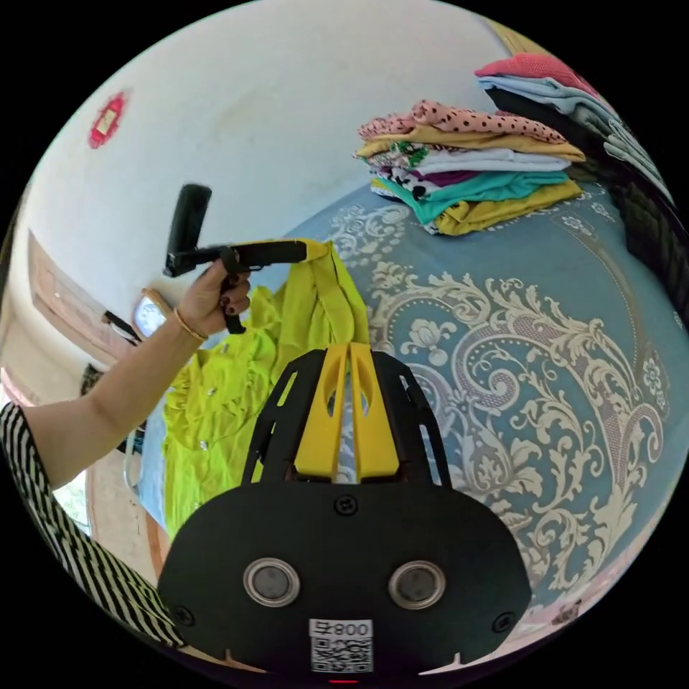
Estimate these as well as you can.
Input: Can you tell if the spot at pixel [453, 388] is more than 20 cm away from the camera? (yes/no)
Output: no
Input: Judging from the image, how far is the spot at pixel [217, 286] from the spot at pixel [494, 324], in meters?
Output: 0.282 m
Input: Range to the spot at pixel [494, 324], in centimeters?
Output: 15.9 cm
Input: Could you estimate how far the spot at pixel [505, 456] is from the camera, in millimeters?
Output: 110 mm
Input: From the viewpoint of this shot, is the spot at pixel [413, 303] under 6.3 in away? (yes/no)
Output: no
